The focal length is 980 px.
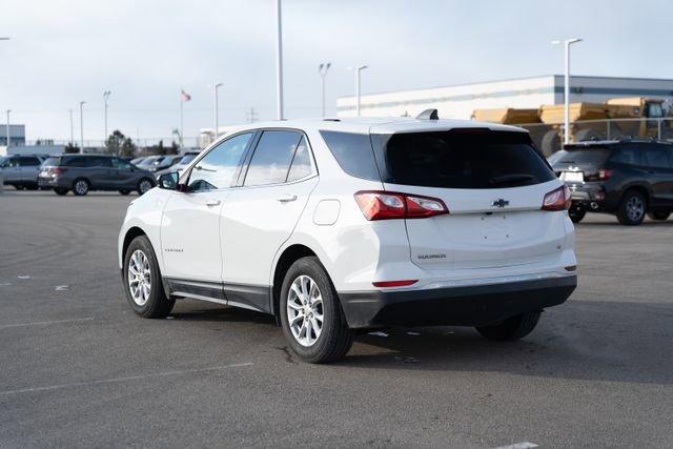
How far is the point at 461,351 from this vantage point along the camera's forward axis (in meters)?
7.75

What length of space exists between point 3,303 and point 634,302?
646 cm

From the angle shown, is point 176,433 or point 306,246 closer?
point 176,433

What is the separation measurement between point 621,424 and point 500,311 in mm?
1535

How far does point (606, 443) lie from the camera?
17.4 ft

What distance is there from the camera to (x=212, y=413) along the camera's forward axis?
5.90 metres

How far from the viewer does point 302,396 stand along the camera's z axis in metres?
6.29

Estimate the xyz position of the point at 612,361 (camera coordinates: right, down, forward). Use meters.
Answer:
(2.06, 1.02, 7.32)

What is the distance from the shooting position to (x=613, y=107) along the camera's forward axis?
4450 centimetres

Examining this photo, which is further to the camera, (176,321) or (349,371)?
(176,321)

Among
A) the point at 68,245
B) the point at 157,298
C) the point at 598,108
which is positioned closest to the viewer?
the point at 157,298

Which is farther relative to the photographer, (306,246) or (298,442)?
(306,246)

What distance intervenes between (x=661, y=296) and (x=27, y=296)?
6.79 meters

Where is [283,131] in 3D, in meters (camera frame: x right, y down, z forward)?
(-0.43, -0.74, 7.88)

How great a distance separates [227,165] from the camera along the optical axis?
8.44 metres

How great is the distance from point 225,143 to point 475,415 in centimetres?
379

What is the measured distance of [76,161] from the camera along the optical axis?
39812mm

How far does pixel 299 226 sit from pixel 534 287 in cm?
178

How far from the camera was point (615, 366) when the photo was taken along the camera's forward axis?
715 cm

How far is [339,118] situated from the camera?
773 centimetres

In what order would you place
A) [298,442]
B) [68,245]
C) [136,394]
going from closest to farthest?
[298,442]
[136,394]
[68,245]

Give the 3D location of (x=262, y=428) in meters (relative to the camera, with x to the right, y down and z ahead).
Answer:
(-0.42, 1.16, 5.57)

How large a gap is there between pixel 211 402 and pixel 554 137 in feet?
123
